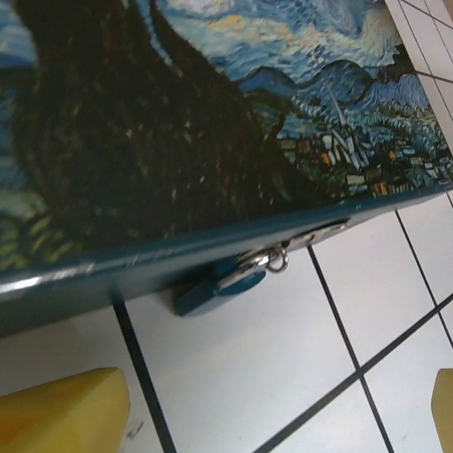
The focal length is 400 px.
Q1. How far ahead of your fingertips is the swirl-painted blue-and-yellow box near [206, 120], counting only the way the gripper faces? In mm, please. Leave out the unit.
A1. 9

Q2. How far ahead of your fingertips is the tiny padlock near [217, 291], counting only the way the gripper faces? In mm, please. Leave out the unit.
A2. 35

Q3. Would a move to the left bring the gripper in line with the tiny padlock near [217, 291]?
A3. Yes

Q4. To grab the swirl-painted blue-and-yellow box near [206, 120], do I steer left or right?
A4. left

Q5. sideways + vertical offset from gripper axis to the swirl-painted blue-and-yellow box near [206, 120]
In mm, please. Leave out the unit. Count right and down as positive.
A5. -14, -60

